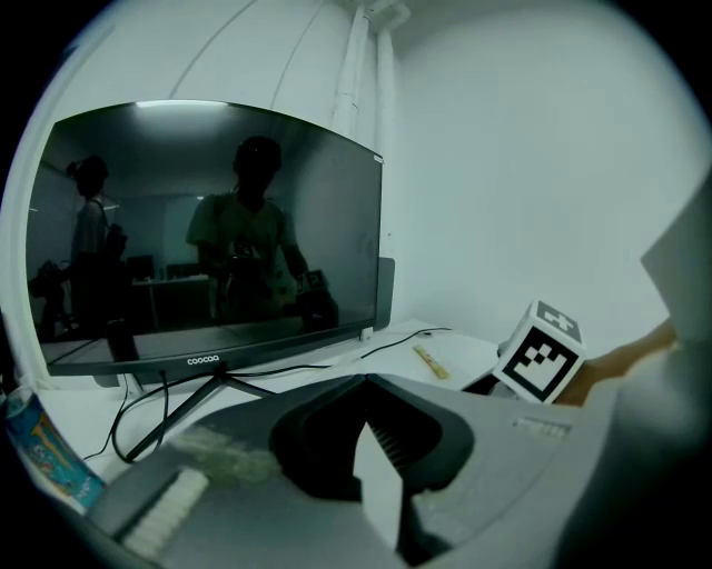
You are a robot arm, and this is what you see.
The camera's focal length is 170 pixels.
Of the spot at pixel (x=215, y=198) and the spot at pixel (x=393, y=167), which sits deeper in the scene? That's the spot at pixel (x=393, y=167).
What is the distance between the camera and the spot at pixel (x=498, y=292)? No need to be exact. About 47 centimeters.
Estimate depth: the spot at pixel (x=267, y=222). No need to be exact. Its depth is about 20 centimeters.
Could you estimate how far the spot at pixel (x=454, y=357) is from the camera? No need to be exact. Depth: 40 centimeters.
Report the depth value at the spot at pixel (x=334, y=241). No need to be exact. Close to 26 centimeters.
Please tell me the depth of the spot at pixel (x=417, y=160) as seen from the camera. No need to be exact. 63 centimeters, roughly.
